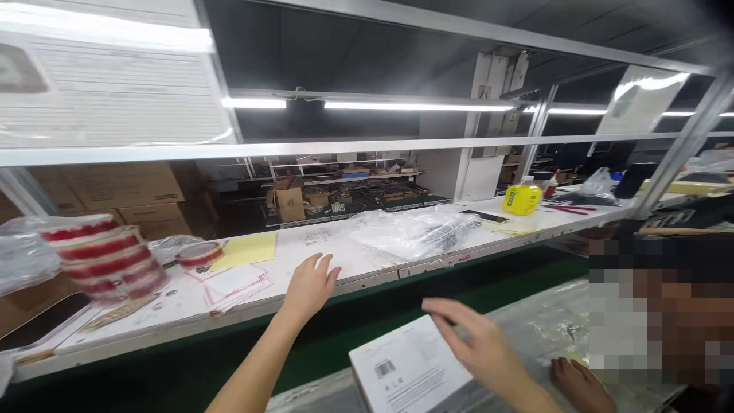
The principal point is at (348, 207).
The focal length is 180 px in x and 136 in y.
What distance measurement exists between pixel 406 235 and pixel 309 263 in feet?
0.961

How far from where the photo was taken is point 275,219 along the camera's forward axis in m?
2.050

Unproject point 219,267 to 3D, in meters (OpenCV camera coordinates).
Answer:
(-0.358, 0.220, 0.502)

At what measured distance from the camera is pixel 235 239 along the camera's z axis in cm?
66.8

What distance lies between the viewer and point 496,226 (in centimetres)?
64.4

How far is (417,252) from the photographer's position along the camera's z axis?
18.71 inches

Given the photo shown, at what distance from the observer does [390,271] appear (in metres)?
0.447

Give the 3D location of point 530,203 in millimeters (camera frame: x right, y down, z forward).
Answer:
(746, -23, 736)

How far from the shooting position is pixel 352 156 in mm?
2431

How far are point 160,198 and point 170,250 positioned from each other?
1.667 meters

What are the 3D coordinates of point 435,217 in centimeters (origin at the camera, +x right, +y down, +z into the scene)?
(30.5, 4.7, 62.8)

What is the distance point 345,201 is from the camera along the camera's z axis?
2.249 meters

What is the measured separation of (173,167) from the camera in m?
2.046

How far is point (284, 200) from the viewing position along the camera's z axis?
1.797 meters
